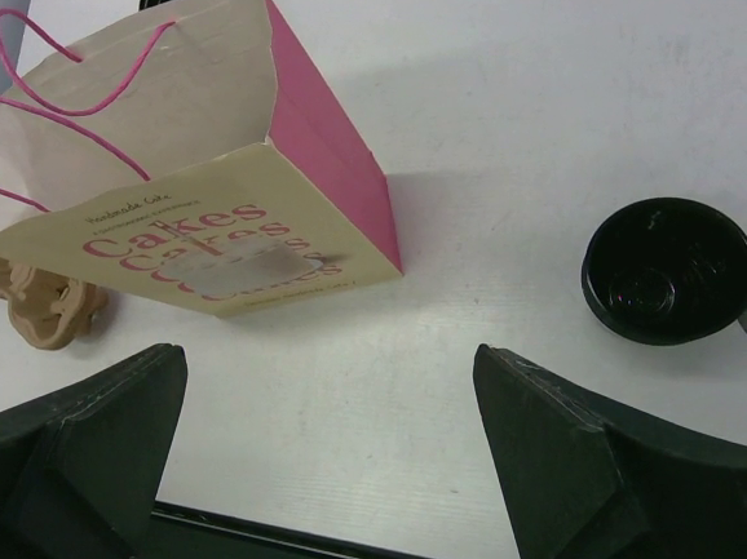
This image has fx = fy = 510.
Operator: How far would the fingers have to move in a straight line to touch the bag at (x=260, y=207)?
(A) 6.9 in
(B) 1.8 in
(C) 3.5 in
Robot: (A)
Operator: To get my fingers lined up with the black cup at (x=664, y=262), which way and how far do I move sideways?
(A) 9.2 in left
(B) 9.2 in right
Robot: (B)
Operator: How far does the TCP still need to travel forward to reach the level of the black cup at (x=664, y=262)?
(A) 10.5 in
(B) 5.8 in
Robot: (B)
